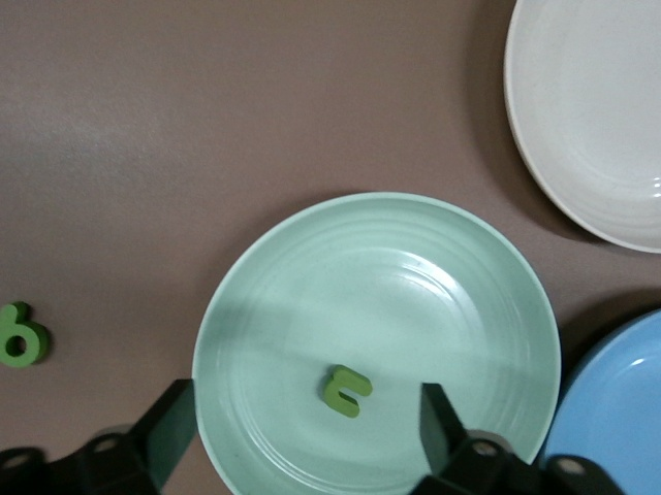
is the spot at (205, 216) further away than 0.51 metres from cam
nope

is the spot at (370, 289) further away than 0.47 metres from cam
nope

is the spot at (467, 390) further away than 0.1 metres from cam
yep

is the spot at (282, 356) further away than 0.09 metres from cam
yep

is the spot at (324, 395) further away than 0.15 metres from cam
yep

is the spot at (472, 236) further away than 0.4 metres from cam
nope

